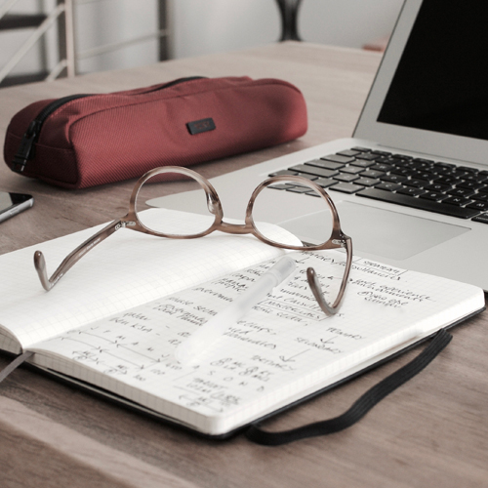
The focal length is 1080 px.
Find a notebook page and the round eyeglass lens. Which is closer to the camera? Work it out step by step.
Notebook page: pixel (257, 341), depth ≈ 50.7 cm
Round eyeglass lens: pixel (293, 214), depth ≈ 69.7 cm
Depths: 50.7 < 69.7
Closer to the camera: notebook page
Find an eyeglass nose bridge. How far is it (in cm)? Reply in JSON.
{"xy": [236, 227], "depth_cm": 61.7}
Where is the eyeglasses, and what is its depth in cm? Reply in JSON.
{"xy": [216, 222], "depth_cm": 61.7}
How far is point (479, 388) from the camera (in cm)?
50.7
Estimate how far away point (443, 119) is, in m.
0.82
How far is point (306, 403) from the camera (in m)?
0.49
